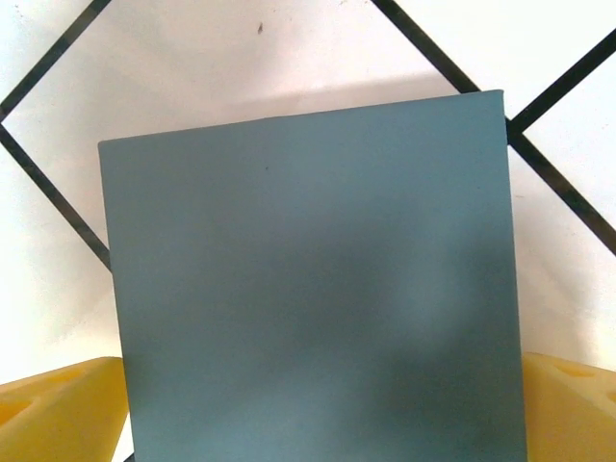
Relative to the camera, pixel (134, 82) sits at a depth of 0.103 m.
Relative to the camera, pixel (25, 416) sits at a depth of 0.064 m.
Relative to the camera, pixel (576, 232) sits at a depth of 0.090 m.
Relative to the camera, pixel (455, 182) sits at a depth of 0.081 m.
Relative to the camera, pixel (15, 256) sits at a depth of 0.110 m.
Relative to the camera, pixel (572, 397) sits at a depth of 0.070 m.
